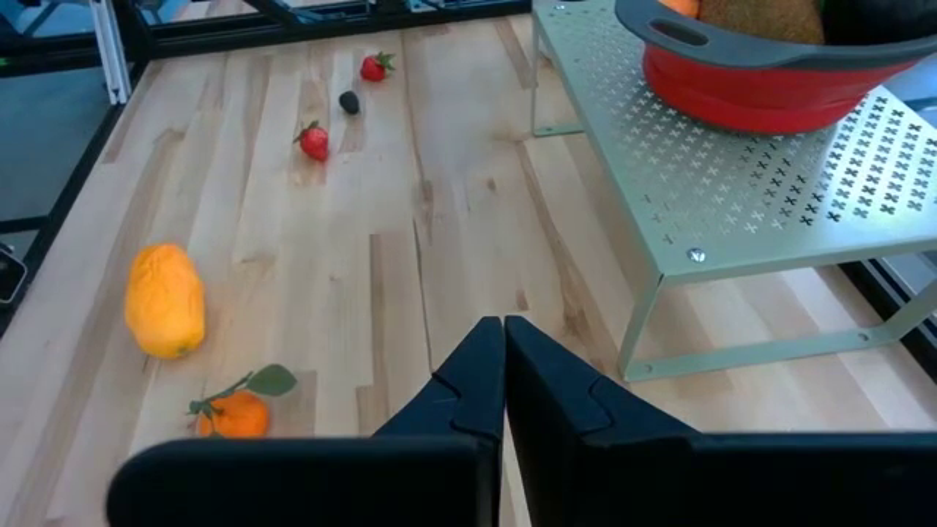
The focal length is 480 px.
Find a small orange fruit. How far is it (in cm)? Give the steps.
Location: (242, 412)
Edges: (213, 413), (268, 413)
Apparent size = 268 − 213 = 55 px
Actual size ≈ 3.5 cm
Depth = focal length × actual size ÷ apparent size = 480 × 3.5 ÷ 55 = 30.5 cm
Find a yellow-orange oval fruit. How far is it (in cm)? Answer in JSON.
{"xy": [164, 308], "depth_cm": 36.6}
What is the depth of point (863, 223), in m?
0.262
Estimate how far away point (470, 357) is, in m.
0.082
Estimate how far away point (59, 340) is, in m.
0.399
